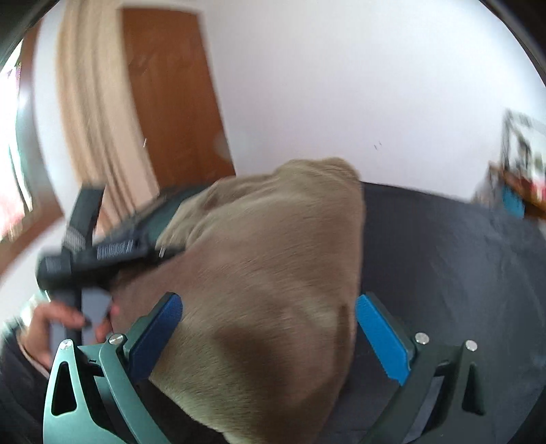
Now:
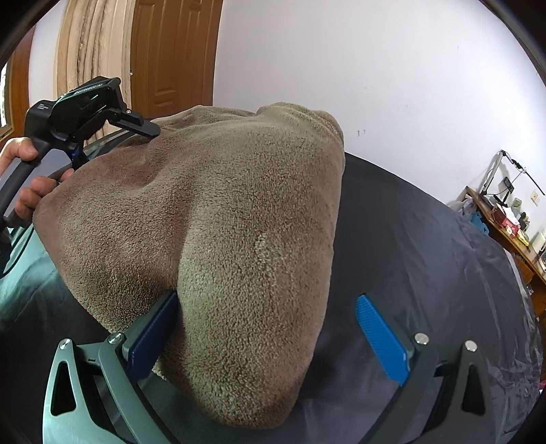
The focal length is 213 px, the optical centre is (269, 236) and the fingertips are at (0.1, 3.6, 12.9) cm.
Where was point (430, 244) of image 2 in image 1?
[462, 252]
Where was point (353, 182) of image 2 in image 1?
[377, 213]
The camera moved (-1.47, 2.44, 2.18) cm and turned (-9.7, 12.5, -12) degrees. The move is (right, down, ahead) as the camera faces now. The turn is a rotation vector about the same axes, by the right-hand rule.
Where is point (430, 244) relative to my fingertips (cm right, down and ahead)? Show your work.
In image 1: (462, 252)
Lens distortion: too large to triangulate
Estimated depth ≈ 22.5 cm
Right of the camera ≈ 21.9 cm
Down from the camera ≈ 1.0 cm
From the fingertips = (right, down, depth) - fingertips = (21.9, 1.0, 22.5) - (0.1, 3.6, 12.9) = (21.8, -2.6, 9.6) cm
Would closing now pinch that exact spot? no
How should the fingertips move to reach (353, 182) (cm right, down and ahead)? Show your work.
In image 1: (377, 213)
Lens distortion: too large to triangulate
Estimated depth ≈ 29.8 cm
Right of the camera ≈ 12.9 cm
Down from the camera ≈ -8.2 cm
From the fingertips = (right, down, depth) - fingertips = (12.9, -8.2, 29.8) - (0.1, 3.6, 12.9) = (12.8, -11.8, 16.9) cm
Would closing now pinch that exact spot? no
